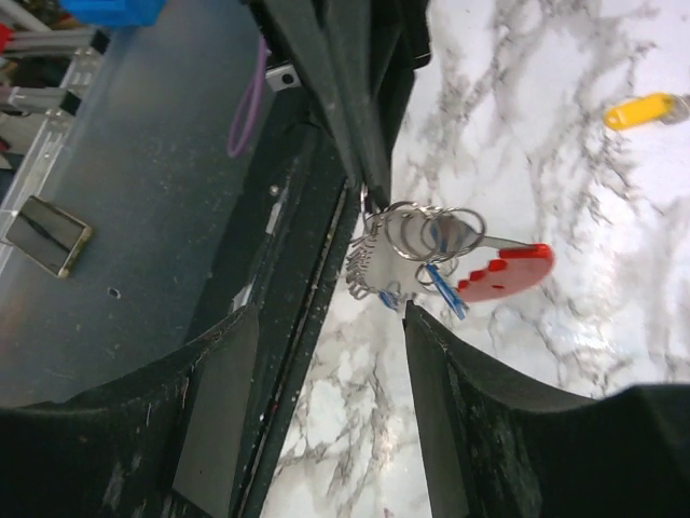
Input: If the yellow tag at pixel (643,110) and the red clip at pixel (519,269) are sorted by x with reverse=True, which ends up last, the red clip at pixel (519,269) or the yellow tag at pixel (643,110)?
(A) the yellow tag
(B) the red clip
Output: B
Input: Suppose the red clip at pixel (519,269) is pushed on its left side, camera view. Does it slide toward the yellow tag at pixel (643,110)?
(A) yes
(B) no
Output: A
